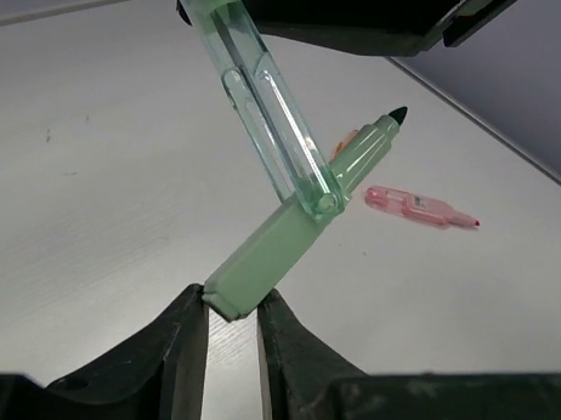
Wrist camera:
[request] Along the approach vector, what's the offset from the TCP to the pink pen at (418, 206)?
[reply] Estimated 9.3 in.
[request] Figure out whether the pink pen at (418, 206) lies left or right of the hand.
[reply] Right!
